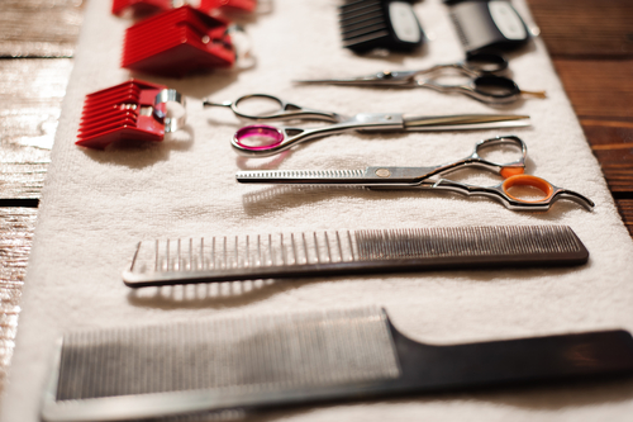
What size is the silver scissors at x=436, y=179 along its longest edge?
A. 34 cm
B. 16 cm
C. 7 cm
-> B.
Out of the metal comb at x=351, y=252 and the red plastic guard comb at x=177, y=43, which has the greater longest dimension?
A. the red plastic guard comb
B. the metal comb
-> B.
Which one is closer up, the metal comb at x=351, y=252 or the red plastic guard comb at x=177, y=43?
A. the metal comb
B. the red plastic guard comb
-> A.
